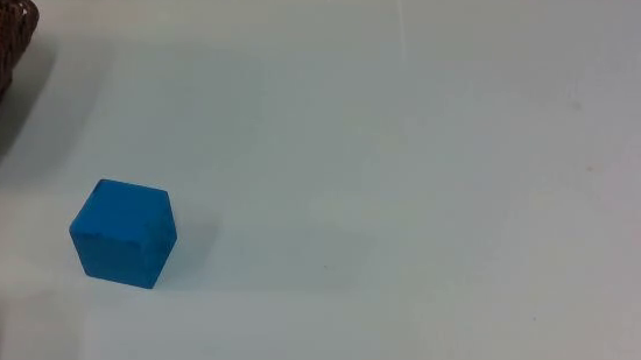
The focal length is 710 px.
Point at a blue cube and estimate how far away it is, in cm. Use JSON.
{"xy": [122, 232], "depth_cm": 44.9}
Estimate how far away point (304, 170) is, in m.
0.547
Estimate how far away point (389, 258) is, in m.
0.488
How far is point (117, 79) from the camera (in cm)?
63.1
